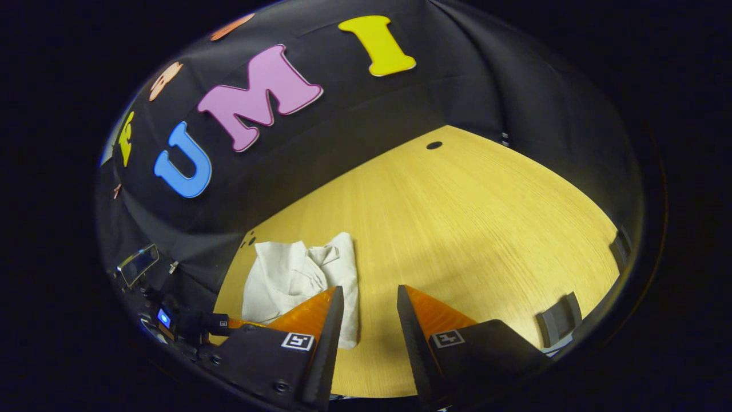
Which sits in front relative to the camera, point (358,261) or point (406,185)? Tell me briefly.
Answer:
Should be point (358,261).
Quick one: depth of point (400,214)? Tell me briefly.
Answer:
Roughly 373 mm.
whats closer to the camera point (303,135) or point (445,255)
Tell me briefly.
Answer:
point (445,255)
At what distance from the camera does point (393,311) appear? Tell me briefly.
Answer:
221 mm from the camera.
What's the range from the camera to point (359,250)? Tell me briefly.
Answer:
About 354 mm from the camera.
